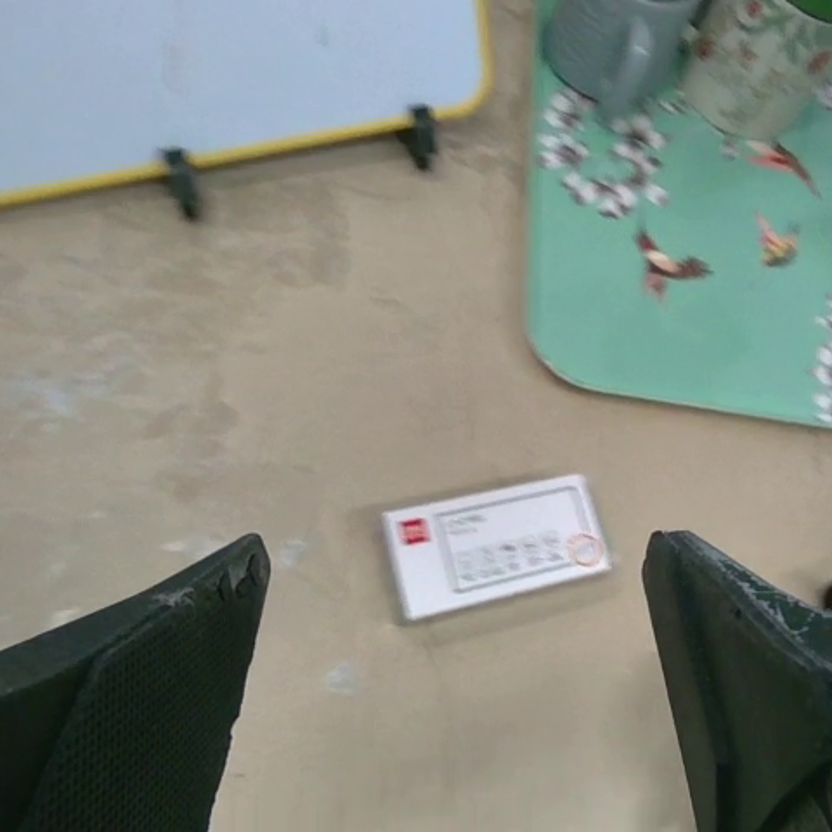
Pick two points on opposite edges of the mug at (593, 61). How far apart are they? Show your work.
True span ≈ 9.4 cm
Endpoints: (548, 61), (676, 61)
Span in pixels = 676 − 548 = 128 px
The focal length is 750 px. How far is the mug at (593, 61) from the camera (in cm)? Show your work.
Depth = focal length × true span ÷ span in pixels = 750 × 9.4 ÷ 128 = 55.1 cm
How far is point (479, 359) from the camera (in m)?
0.459
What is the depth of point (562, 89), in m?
0.557
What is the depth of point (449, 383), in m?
0.448
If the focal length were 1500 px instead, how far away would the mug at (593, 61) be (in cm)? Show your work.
Depth = focal length × true span ÷ span in pixels = 1500 × 9.4 ÷ 128 = 110.2 cm
